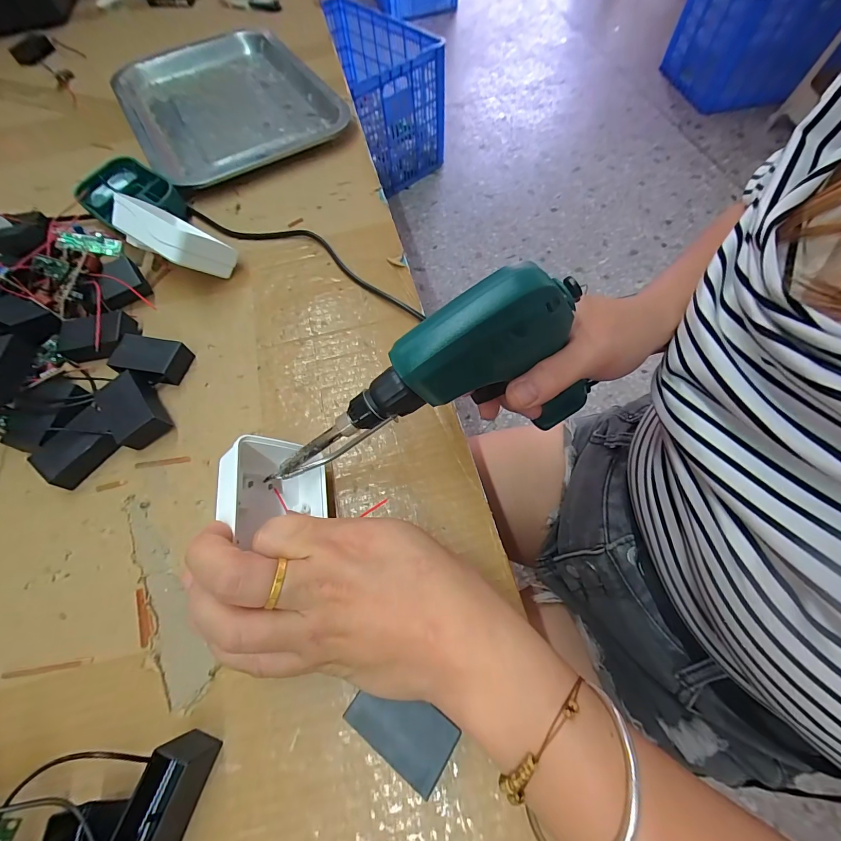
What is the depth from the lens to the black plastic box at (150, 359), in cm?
28.1
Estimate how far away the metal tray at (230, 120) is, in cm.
43.9
